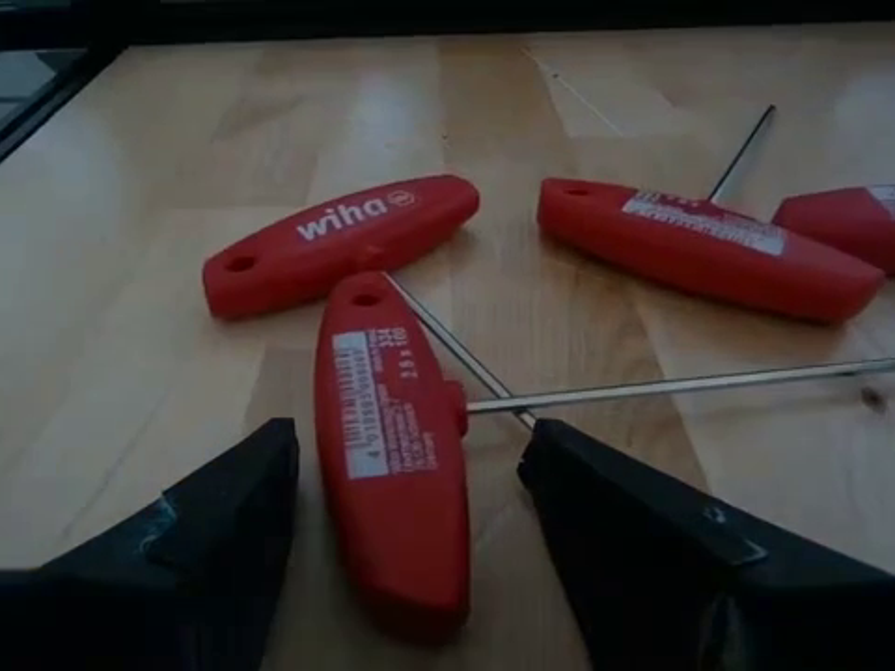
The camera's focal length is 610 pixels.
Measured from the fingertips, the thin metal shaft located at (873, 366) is 0.097 m away.
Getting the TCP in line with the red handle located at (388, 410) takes 0.006 m left and 0.008 m up.
